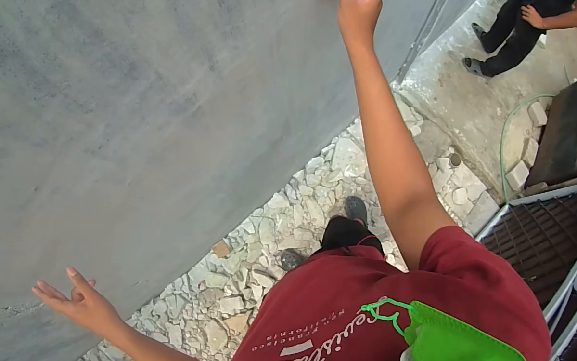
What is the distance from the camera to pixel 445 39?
5.685ft

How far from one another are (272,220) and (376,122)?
1.195m

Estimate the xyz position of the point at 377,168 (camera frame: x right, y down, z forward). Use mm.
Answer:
(138, -18, 444)

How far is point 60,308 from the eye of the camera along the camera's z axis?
0.333m

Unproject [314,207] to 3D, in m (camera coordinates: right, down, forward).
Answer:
(0.140, 0.148, 1.598)

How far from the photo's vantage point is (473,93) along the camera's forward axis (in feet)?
5.255

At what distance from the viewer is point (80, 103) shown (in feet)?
0.824

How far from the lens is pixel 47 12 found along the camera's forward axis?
14.5 cm

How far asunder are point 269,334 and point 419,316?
0.212 m

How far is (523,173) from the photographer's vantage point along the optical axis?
1.480 meters

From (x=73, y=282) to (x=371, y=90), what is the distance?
55.3cm

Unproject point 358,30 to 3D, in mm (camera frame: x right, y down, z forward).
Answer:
(111, -223, 397)

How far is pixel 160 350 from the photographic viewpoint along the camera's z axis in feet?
1.261

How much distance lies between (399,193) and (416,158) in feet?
0.201

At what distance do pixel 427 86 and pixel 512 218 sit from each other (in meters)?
0.924

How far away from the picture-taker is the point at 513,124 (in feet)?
5.266

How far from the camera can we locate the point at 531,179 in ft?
4.670

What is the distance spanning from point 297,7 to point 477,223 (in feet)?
5.671
